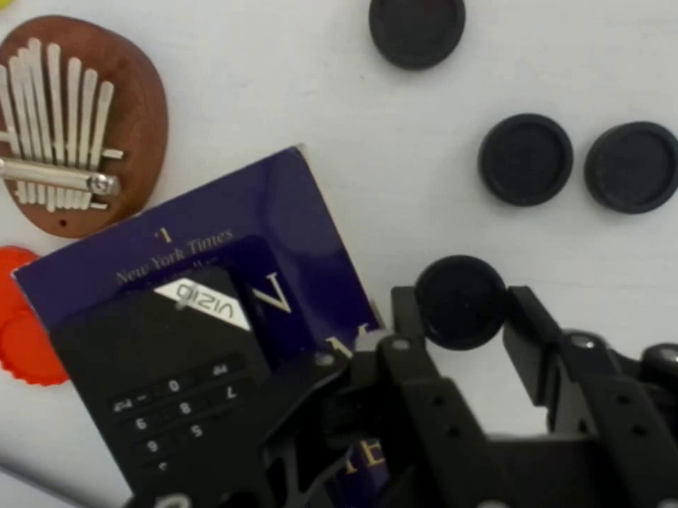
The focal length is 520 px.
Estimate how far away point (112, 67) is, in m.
0.16
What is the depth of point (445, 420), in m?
0.09
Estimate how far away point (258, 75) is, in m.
0.18
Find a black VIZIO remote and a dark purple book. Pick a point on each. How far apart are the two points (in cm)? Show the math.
Black VIZIO remote: at (162, 357), depth ~ 14.1 cm
Dark purple book: at (246, 224), depth ~ 15.9 cm
Offset in the image plane ~ 4.2 cm
Depth offset = 15.9 - 14.1 = 1.8 cm
Distance = sqrt(offset in the image plane**2 + depth offset**2) = sqrt(4.2**2 + 1.8**2) = 4.6 cm
